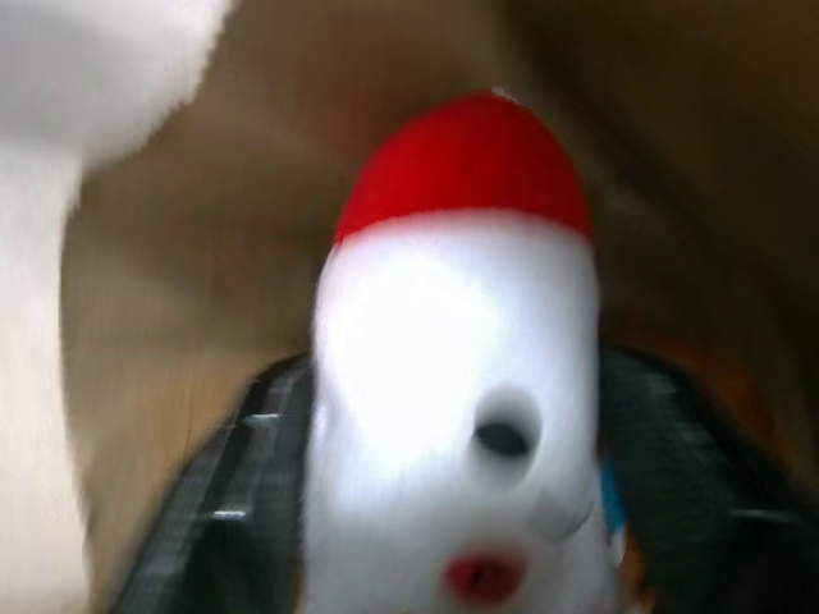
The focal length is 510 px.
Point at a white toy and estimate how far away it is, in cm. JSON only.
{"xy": [453, 502], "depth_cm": 7.1}
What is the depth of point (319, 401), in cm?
8.3
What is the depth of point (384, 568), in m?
0.072
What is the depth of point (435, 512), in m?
0.070
